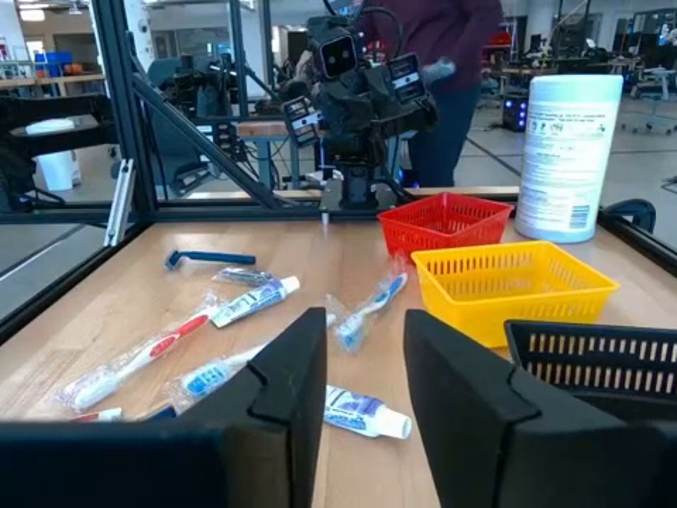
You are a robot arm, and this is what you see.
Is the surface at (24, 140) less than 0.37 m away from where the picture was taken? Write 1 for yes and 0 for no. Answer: 0
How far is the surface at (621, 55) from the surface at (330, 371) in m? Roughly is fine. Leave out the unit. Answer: 5.03
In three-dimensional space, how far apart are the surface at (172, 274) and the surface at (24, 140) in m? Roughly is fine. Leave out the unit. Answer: 0.40
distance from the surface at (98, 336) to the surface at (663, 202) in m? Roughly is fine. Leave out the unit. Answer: 4.08
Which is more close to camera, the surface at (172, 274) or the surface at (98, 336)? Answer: surface at (98, 336)
